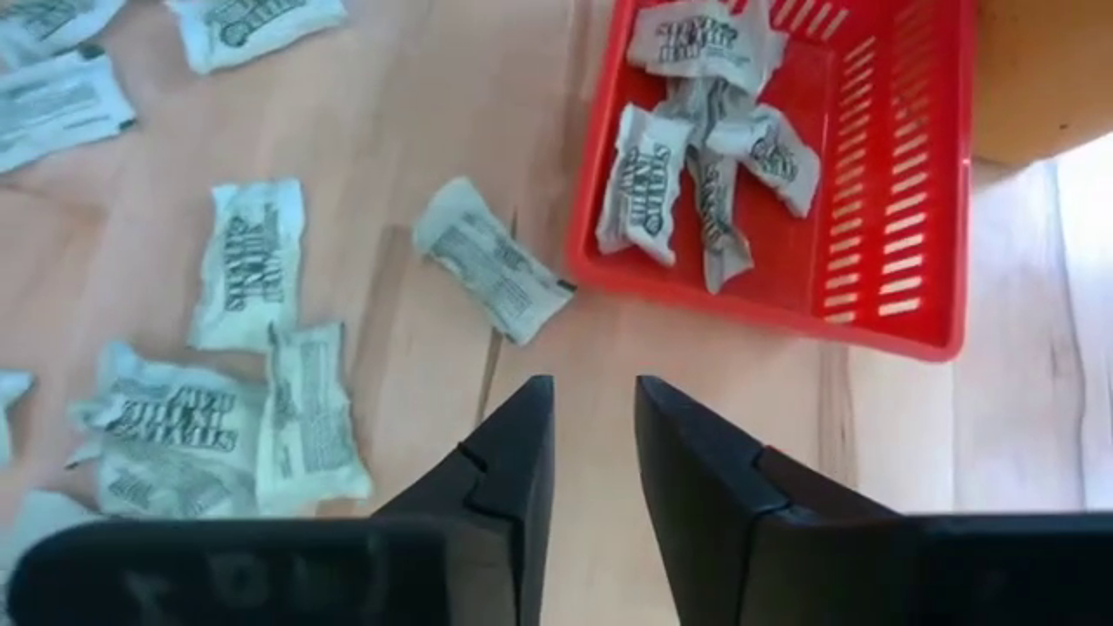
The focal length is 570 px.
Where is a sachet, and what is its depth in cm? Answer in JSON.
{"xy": [493, 258], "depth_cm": 19.0}
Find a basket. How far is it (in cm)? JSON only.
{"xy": [872, 207], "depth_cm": 19.5}
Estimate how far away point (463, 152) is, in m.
0.206
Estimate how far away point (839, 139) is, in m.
0.219
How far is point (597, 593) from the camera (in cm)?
18.0
